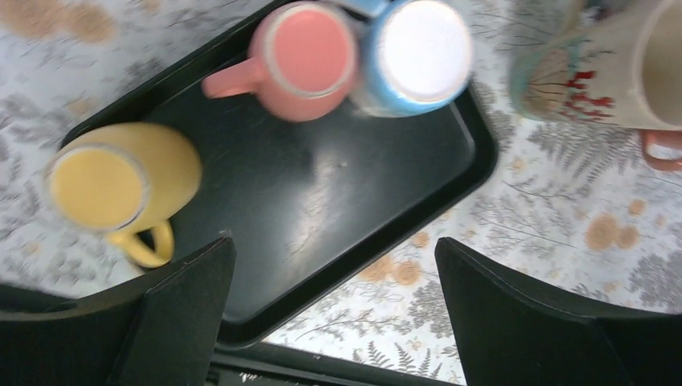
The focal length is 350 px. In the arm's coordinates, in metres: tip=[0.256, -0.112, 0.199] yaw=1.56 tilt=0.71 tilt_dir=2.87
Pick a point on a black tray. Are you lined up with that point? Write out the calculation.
Black tray: at (322, 188)
Going straight down, the gripper lands at: (296, 179)
Error right in the image ≈ 0.025 m
Error up in the image ≈ -0.010 m
Image right, in the arm's axes = (cos(yaw), sin(yaw)) = (cos(1.56), sin(1.56)) = (0.011, 1.000)
Image up, in the arm's axes = (-sin(yaw), cos(yaw)) = (-1.000, 0.011)
Move = error right × image right + error up × image up = 0.025 × (0.011, 1.000) + (-0.010) × (-1.000, 0.011) = (0.010, 0.025) m
Goal = tip + move = (0.256, -0.112) + (0.010, 0.025) = (0.266, -0.087) m
Distance to move = √(0.010² + 0.025²) = 0.027 m
Lined up (within 0.02 m)? 0.027 ≥ 0.02, so no
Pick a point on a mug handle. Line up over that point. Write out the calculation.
Mug handle: at (148, 257)
Going straight down, the gripper lands at: (296, 179)
Error right in the image ≈ -0.119 m
Error up in the image ≈ -0.048 m
Image right, in the arm's axes = (cos(yaw), sin(yaw)) = (cos(1.56), sin(1.56)) = (0.011, 1.000)
Image up, in the arm's axes = (-sin(yaw), cos(yaw)) = (-1.000, 0.011)
Move = error right × image right + error up × image up = -0.119 × (0.011, 1.000) + (-0.048) × (-1.000, 0.011) = (0.047, -0.120) m
Goal = tip + move = (0.256, -0.112) + (0.047, -0.120) = (0.303, -0.232) m
Distance to move = √(0.047² + (-0.120)²) = 0.129 m
Lined up before the move (within 0.02 m)? 0.129 ≥ 0.02, so no
